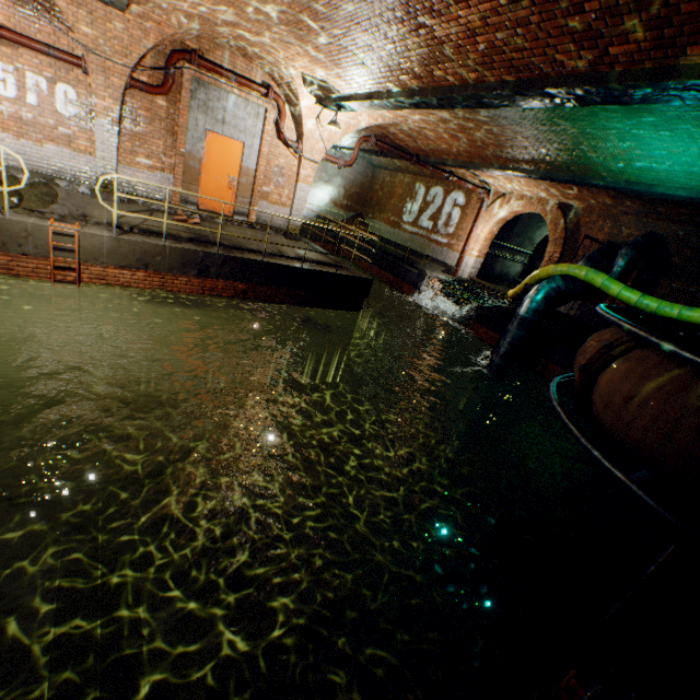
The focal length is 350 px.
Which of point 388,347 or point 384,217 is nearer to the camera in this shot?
point 388,347

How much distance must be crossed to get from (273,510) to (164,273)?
665 cm

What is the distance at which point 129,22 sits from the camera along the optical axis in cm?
736

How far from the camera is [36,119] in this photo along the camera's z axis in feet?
26.3

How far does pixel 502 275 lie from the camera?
19.9m

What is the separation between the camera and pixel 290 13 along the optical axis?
598 centimetres

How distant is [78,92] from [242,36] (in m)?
4.06

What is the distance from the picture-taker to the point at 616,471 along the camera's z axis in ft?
9.54

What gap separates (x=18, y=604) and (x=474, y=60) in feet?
37.0

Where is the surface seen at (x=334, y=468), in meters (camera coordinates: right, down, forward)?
(-0.50, 3.72, 10.97)

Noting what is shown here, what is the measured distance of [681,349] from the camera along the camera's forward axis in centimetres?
264

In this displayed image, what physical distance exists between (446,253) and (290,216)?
958 centimetres

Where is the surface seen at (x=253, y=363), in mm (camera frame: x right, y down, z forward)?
(-3172, 448, 11469)

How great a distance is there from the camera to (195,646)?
6.09 meters

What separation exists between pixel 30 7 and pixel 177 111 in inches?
117

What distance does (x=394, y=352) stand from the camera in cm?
1823

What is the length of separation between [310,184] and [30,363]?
30.1ft

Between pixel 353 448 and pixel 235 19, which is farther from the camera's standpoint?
pixel 353 448

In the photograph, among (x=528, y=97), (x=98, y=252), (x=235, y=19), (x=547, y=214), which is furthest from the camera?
(x=547, y=214)

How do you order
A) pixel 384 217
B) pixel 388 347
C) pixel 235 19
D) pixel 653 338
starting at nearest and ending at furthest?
pixel 653 338 → pixel 235 19 → pixel 388 347 → pixel 384 217

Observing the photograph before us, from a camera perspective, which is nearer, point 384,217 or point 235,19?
point 235,19

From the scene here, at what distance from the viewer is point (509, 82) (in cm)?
505

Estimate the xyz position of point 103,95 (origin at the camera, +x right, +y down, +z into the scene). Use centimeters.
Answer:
(-577, -595, 819)
